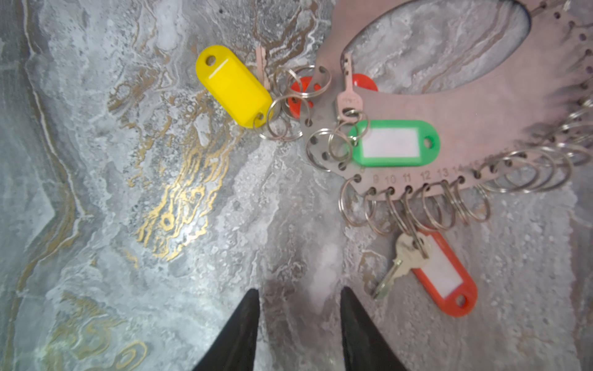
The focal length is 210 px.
Q1. If a gripper meant to grasp the rightmost of the green tag located at [394, 143] or the yellow tag located at [234, 85] in the image slipped onto the other one, which did it end up grasping?
A1. the yellow tag

Q2. After a horizontal flip of this frame, like a selfie preview, where would the red tag located at [444, 276] appear: right or left?
A2. left

Q3. Sharing only one half of the picture, left or right, which half would mostly leave out the green tag located at [394, 143]?
A3. left

Q4. If a robot asked for the leftmost of the yellow tag located at [234, 85] and the red tag located at [444, 276] picked the yellow tag located at [234, 85], did it make a mistake?
A4. no

Q5. With image rows numbered from the top starting at zero, is the row number of the yellow tag located at [234, 85] smaller than that of the red tag located at [444, 276]?
A5. yes

